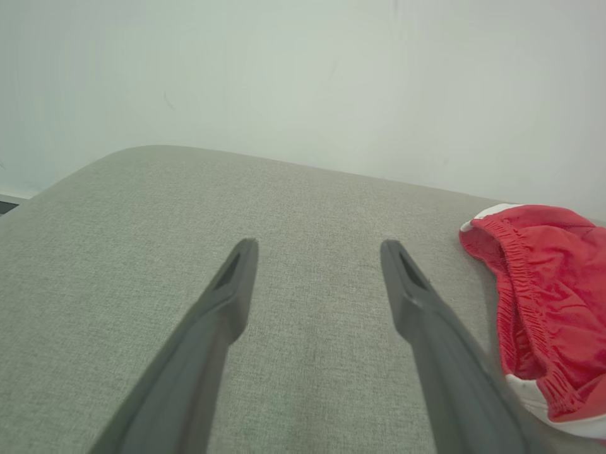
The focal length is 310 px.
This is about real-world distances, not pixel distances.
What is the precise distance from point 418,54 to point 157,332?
594mm

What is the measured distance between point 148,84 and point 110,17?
0.403ft

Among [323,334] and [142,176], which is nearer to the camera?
[323,334]

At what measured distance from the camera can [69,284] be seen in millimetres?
222

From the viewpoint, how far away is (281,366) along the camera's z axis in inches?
7.51

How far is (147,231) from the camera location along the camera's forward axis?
27.8 centimetres

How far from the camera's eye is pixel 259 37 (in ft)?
1.802

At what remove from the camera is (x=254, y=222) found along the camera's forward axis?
0.304 m

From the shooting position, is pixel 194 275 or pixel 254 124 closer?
pixel 194 275

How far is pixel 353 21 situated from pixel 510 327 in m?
0.532

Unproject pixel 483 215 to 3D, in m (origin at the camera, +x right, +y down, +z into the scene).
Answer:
(0.178, -0.012, 0.298)

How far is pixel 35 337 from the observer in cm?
18.7

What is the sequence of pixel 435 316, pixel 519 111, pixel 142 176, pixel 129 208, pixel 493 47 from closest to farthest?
pixel 435 316
pixel 129 208
pixel 142 176
pixel 493 47
pixel 519 111

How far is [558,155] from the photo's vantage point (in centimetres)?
60.6

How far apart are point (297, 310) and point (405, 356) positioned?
8.2cm

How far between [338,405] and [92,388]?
0.143 meters

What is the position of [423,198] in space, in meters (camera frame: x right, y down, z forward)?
(0.164, -0.039, 0.416)

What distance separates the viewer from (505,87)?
1.828 ft

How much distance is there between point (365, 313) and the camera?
0.228 meters

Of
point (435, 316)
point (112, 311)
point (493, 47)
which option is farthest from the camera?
point (493, 47)

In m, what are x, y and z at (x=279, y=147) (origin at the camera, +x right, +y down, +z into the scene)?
(-0.050, -0.164, 0.640)

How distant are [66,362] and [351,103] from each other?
0.573m
